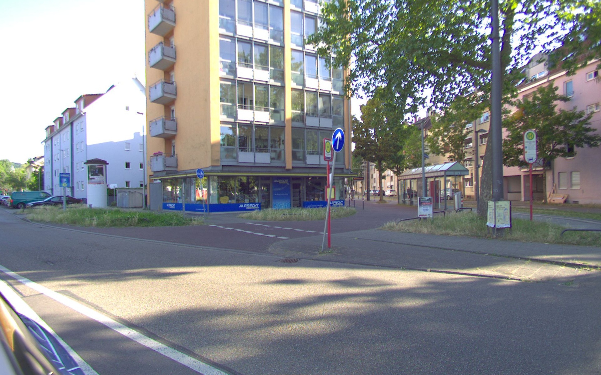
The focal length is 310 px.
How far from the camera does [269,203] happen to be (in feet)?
86.1

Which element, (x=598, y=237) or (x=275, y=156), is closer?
(x=598, y=237)

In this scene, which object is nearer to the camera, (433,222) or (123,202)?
(433,222)

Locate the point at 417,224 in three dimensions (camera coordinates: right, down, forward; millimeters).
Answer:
(4976, 1525, 12792)

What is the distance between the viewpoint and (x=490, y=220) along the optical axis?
35.2 ft

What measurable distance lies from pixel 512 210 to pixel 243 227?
1031 centimetres

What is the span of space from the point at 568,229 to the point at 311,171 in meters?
15.6

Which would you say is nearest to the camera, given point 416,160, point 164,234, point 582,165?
point 164,234

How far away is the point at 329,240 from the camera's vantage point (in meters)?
10.6

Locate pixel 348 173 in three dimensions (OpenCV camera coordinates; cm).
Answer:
(412, -99, 2429)

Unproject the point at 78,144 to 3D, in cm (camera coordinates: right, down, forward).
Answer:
(-3170, -595, 4559)

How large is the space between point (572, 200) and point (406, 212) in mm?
19787

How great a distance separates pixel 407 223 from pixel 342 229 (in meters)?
3.06

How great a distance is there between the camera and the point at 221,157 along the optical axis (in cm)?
2122

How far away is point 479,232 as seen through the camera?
35.4 feet

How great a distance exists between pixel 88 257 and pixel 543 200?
41.0m

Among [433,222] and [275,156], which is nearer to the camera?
[433,222]

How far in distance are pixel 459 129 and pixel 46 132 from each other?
80.1 meters

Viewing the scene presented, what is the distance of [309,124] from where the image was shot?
22796mm

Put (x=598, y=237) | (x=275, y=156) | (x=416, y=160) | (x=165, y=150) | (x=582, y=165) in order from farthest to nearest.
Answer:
(x=416, y=160)
(x=582, y=165)
(x=165, y=150)
(x=275, y=156)
(x=598, y=237)

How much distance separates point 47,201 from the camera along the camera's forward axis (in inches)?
1230

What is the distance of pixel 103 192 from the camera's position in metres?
24.9

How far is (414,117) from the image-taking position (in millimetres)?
14874
